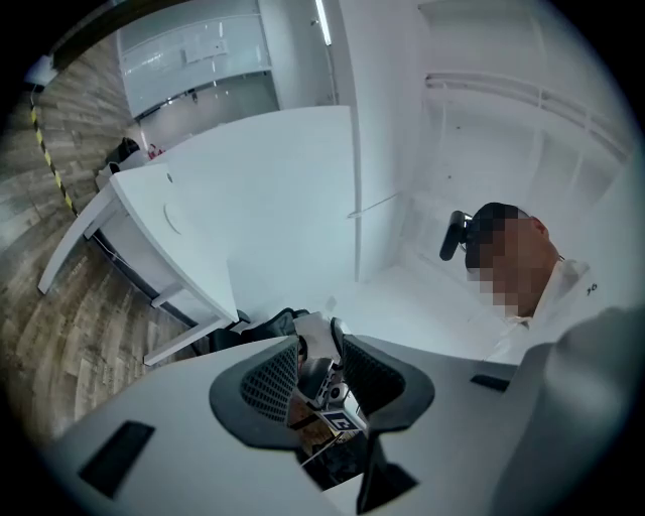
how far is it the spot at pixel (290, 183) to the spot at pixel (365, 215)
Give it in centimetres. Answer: ~100.6 cm
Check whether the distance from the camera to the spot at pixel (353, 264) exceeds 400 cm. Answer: no
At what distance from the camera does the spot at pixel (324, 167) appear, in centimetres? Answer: The depth is 125.1 cm.
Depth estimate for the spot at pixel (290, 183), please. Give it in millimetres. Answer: The depth is 1171 mm.
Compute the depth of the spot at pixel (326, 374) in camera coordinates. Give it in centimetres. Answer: Roughly 24.0 cm from the viewpoint.
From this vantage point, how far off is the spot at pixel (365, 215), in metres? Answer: About 1.795 m.
